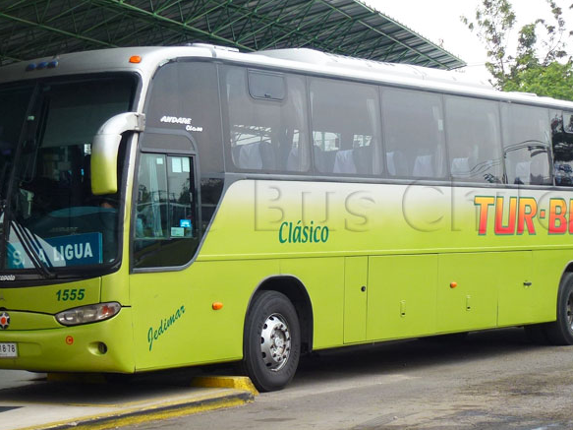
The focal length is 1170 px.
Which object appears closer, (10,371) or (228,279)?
(228,279)

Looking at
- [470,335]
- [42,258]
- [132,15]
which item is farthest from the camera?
[132,15]

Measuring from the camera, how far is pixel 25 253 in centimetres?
1079

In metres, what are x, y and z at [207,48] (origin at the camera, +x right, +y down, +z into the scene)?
(-0.79, -1.68, 11.75)

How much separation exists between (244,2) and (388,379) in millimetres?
16221

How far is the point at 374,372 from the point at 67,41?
18.2 meters

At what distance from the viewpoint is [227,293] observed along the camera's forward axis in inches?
461

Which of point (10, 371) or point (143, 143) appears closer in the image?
point (143, 143)

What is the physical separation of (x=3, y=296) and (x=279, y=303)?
297 centimetres

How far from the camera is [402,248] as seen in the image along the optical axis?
14.0 meters

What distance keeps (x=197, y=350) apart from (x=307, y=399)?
120 cm

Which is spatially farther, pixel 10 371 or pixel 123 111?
pixel 10 371

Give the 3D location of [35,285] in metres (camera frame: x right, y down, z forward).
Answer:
(-2.31, 0.65, 10.70)

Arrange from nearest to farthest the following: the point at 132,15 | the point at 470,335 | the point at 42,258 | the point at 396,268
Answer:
the point at 42,258, the point at 396,268, the point at 470,335, the point at 132,15

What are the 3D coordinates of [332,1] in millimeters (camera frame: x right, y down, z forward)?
(1125, -5194, 28325)

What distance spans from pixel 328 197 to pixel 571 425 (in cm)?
449

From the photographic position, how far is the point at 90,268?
10.6 m

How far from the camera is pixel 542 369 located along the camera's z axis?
45.0 ft

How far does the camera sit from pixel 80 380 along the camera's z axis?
13021 mm

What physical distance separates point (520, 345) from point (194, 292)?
24.8 ft

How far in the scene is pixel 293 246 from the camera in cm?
1248

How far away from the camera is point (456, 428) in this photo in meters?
9.28

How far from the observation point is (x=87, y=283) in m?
10.6
